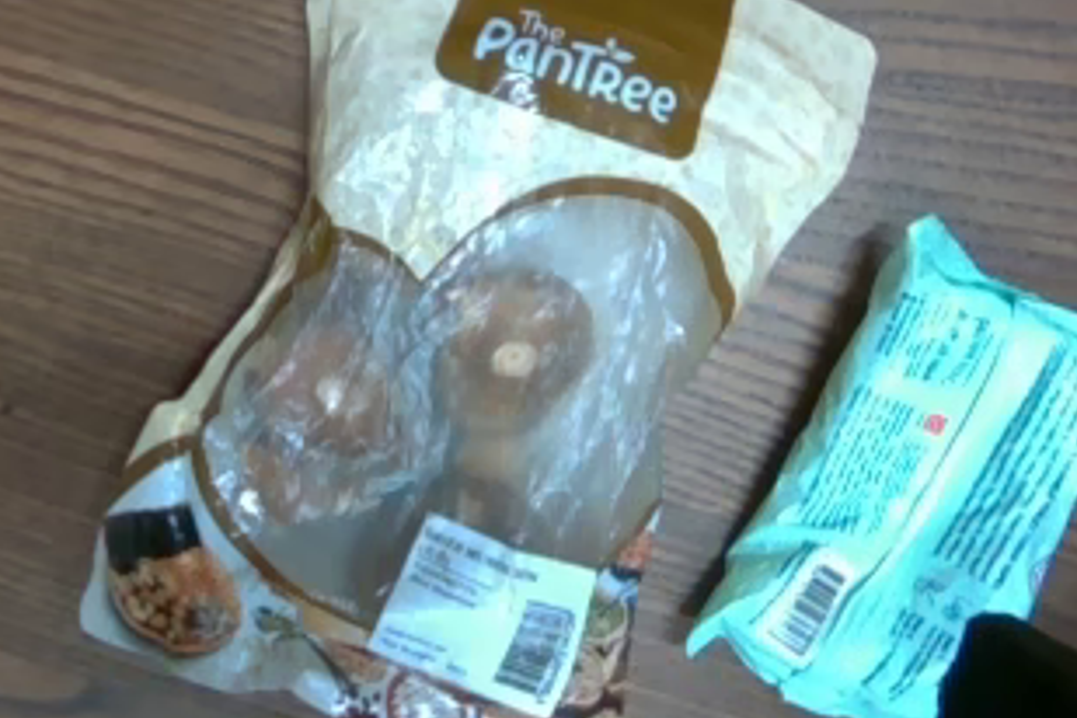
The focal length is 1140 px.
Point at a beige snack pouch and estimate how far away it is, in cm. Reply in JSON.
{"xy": [374, 545], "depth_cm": 27.9}
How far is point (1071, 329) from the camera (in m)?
0.282
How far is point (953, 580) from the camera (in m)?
0.283
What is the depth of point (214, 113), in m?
0.319
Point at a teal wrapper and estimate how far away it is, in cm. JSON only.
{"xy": [995, 395], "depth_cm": 28.2}
